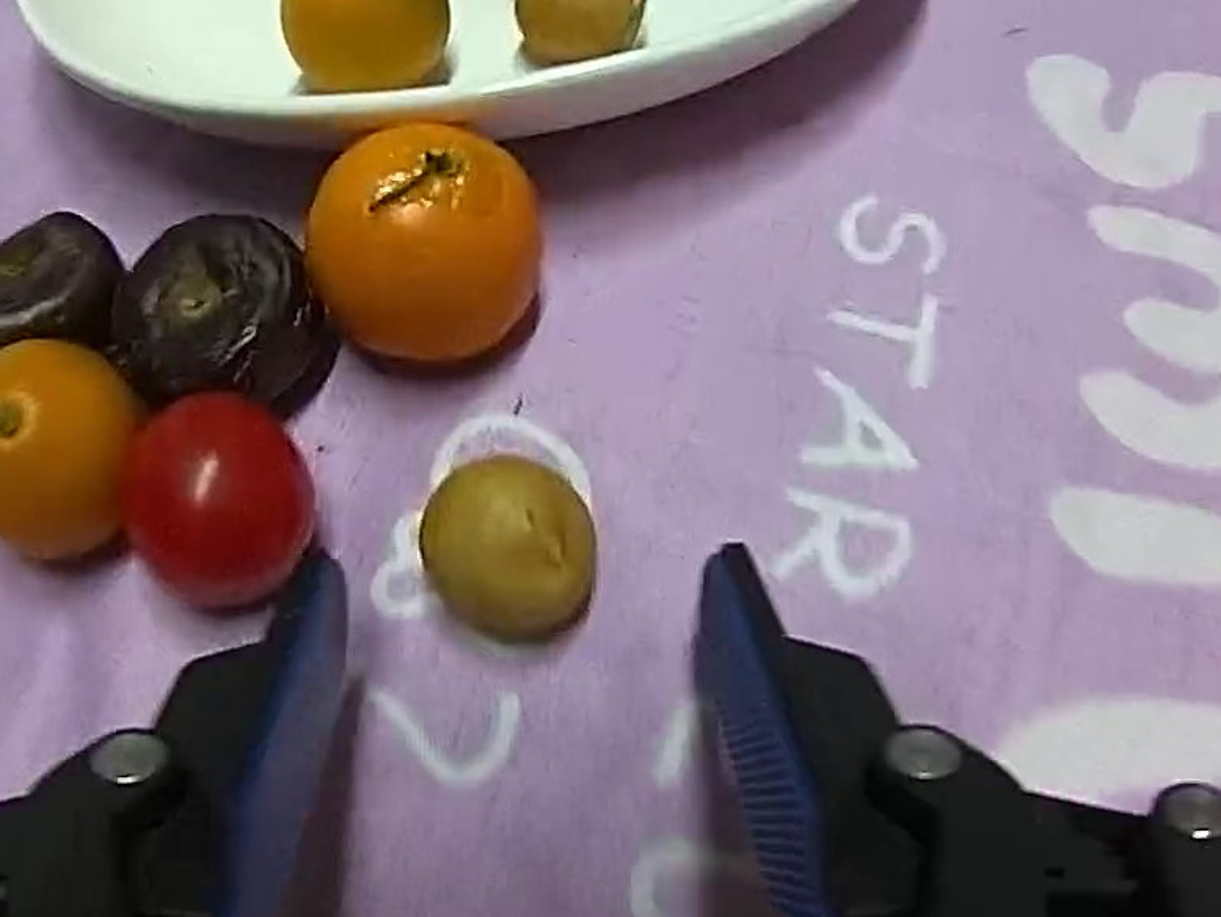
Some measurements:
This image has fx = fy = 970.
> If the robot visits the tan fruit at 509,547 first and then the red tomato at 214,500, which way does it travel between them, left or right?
Left
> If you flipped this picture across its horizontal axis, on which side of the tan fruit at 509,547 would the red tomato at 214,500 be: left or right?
Left
